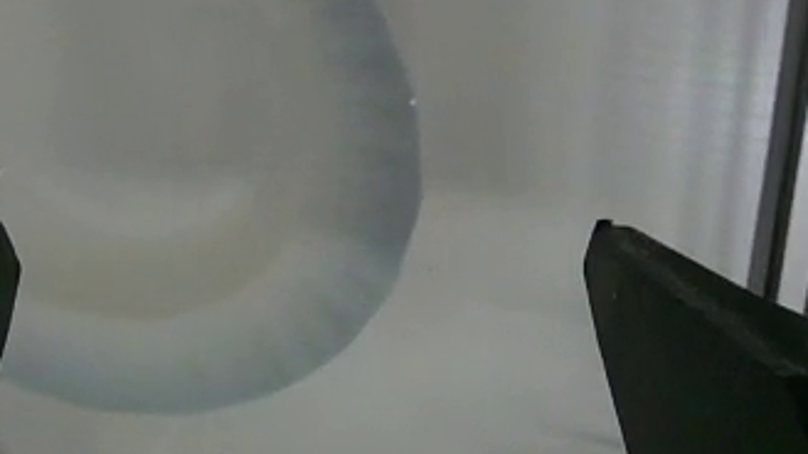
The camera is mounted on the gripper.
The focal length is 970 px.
Would a move to the left bring the gripper in line with the white plate near (38, 8)?
Answer:
Yes.
How much approach distance remains between the fingertips and the white plate near (38, 8)?
Answer:
11.1cm.
